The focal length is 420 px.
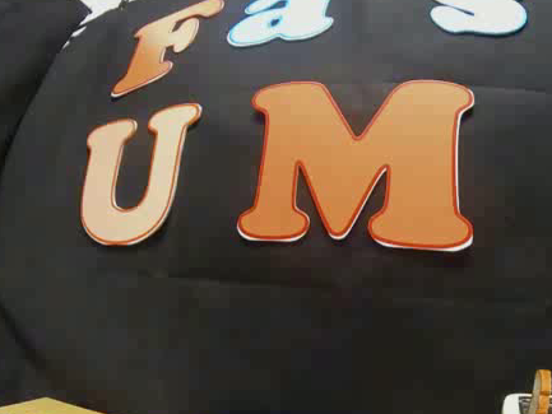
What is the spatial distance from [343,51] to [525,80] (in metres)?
0.34

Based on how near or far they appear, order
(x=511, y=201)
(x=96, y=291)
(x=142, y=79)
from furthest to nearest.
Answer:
1. (x=142, y=79)
2. (x=96, y=291)
3. (x=511, y=201)

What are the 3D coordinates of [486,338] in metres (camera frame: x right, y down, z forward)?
(0.306, 0.206, 0.507)

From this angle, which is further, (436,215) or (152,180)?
(152,180)

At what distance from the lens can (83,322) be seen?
744 millimetres

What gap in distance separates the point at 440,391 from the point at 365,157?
430 millimetres

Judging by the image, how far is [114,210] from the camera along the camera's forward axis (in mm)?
795

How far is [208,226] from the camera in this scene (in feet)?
2.30

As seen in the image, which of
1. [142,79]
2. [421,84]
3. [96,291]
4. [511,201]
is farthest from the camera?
[142,79]

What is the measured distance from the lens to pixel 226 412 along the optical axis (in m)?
0.61

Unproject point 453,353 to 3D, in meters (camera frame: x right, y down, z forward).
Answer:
(0.260, 0.236, 0.521)

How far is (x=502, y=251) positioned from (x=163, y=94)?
762mm

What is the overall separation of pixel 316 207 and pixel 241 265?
16.2 centimetres

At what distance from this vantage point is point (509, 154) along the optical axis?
549 millimetres

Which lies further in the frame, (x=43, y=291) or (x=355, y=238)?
(x=43, y=291)

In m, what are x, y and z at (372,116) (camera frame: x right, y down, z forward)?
(0.152, -0.175, 0.651)

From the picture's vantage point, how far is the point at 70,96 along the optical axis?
40.30 inches

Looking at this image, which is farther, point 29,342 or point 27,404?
point 29,342

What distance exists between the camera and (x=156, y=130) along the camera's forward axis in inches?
32.45

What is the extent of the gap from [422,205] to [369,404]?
36.0 cm

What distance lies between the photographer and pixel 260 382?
23.73 inches

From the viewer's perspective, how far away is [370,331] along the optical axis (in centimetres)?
57.1

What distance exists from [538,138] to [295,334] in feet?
1.72
